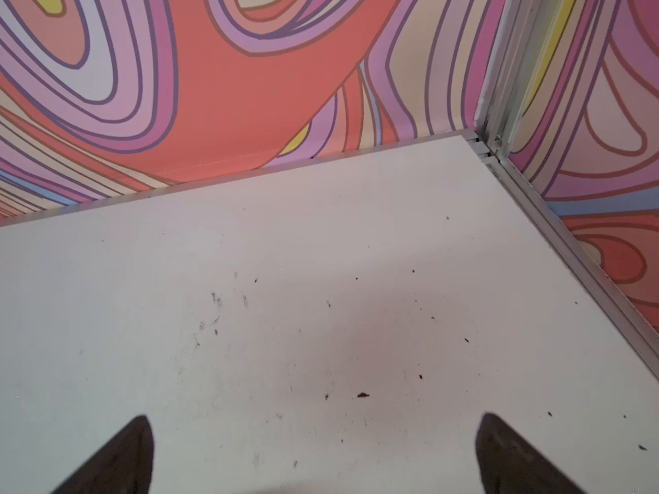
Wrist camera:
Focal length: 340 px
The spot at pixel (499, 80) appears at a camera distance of 0.410 metres.
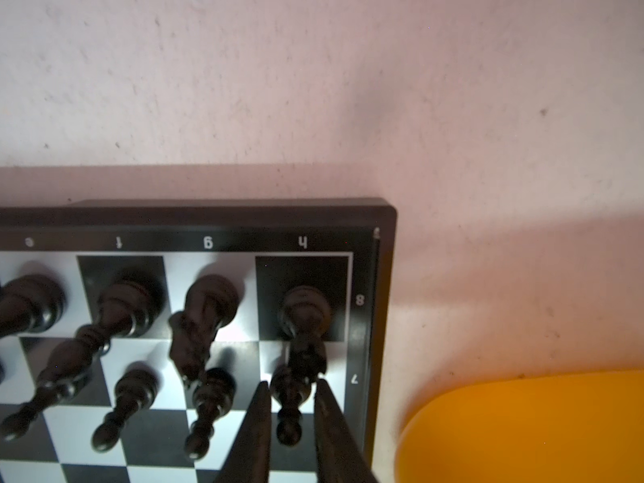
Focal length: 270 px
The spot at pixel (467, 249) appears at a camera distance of 0.112 metres.
